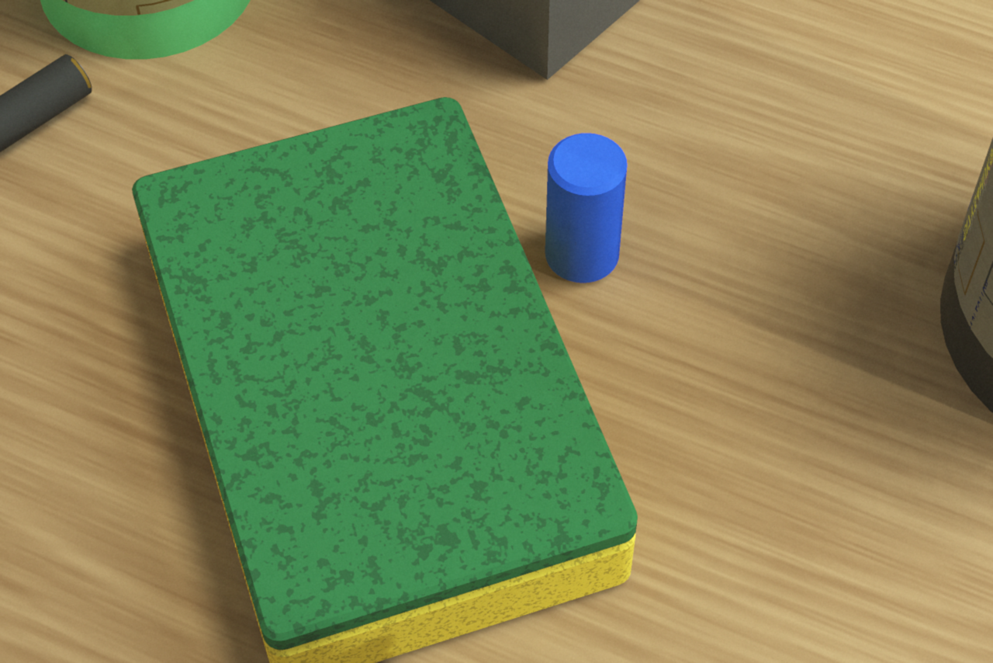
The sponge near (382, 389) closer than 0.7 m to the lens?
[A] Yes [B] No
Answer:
A
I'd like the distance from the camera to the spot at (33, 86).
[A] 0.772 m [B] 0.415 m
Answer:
B
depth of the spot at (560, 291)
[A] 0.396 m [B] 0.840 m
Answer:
A
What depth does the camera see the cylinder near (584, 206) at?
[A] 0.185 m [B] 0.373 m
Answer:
B
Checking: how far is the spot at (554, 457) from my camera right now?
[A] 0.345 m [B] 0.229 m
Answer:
A
